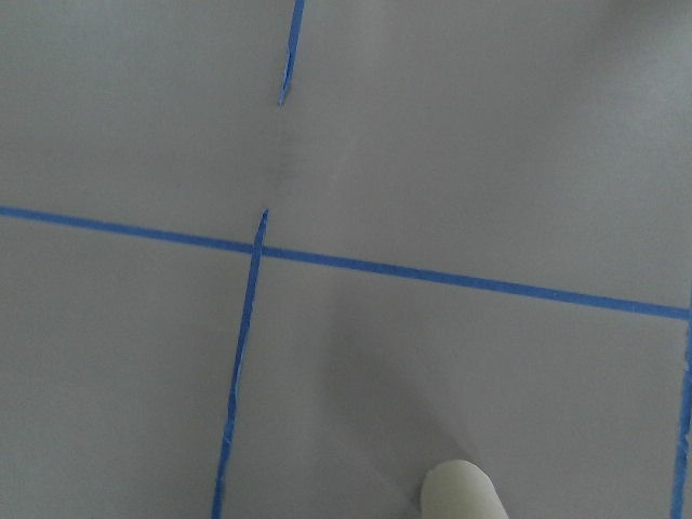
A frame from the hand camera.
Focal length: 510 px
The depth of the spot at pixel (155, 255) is 51.2 centimetres.
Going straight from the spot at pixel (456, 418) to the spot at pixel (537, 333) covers 10.6 centimetres.
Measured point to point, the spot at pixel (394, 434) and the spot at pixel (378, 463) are 3.0 centimetres apart.
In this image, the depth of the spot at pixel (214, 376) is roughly 49.2 centimetres.
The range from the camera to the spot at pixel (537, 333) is 45.5 centimetres.
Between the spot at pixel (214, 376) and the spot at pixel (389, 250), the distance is 20.8 centimetres.
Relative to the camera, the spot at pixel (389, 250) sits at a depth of 48.0 centimetres.
